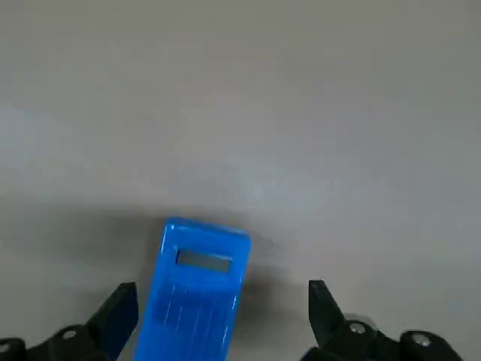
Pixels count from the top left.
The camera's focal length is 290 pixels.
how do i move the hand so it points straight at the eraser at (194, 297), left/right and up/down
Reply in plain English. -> 1.7 cm to the left and 1.0 cm down to line up with the eraser at (194, 297).
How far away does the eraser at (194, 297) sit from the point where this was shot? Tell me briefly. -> 16.0 cm.
